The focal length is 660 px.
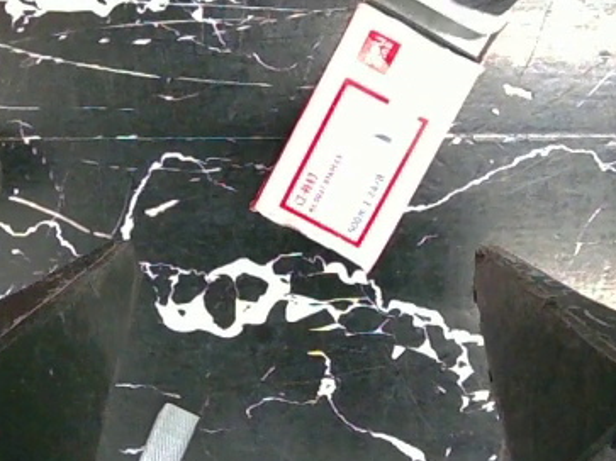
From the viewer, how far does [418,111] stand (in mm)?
185

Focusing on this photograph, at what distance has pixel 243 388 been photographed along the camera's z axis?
0.219 metres

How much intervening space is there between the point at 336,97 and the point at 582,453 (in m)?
0.119

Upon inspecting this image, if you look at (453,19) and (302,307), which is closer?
(453,19)

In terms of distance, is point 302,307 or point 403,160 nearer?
point 403,160

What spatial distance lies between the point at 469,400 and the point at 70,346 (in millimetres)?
138

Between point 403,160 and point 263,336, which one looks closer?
point 403,160

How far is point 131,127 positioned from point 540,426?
0.148 metres

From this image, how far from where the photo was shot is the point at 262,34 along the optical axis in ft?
0.643

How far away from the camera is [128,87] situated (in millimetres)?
203

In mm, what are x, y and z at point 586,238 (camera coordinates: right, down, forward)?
(84, 2, 199)

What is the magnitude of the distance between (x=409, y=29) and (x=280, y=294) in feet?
0.295

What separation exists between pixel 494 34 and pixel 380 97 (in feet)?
0.122

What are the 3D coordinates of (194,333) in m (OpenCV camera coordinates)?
(-0.037, 0.033, 0.217)

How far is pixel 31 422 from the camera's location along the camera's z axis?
0.099 metres

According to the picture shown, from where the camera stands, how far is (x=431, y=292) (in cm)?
20.7

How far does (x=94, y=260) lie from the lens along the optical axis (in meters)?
0.132

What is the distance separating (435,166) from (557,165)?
3.6 cm

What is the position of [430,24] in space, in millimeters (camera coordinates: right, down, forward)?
(34, -58, 181)

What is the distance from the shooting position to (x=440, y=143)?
18.6 cm

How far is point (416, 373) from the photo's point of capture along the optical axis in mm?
212
